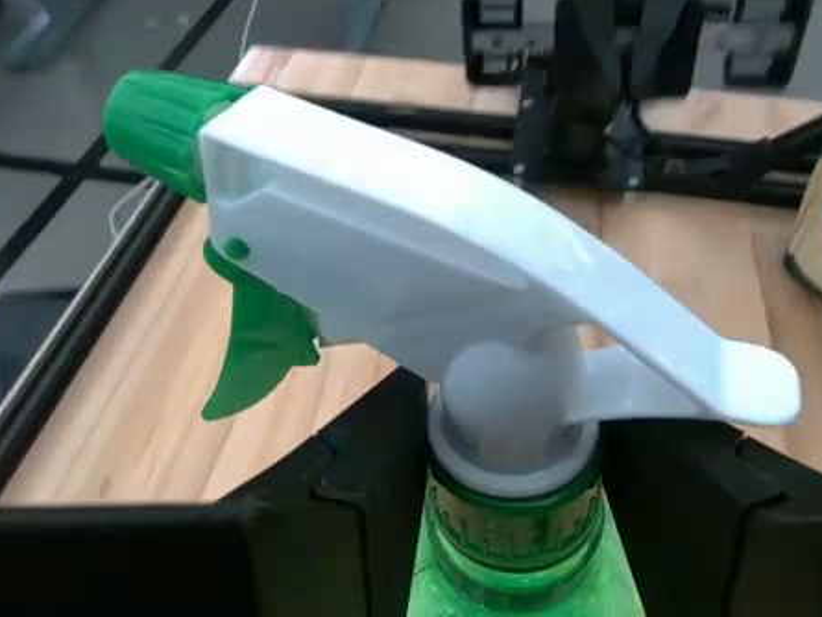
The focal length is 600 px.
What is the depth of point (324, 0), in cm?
252.8
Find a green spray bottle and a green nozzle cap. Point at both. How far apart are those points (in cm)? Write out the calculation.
Green spray bottle: at (377, 246), depth ≈ 7.1 cm
Green nozzle cap: at (161, 106), depth ≈ 7.5 cm
Difference in the image plane ≈ 3.3 cm
Depth difference = 7.5 − 7.1 = 0.4 cm
Distance = √(difference in the image plane² + depth difference²) = √(3.3² + 0.4²) = 3.3 cm
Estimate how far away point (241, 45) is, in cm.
231.8
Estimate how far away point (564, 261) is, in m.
0.072
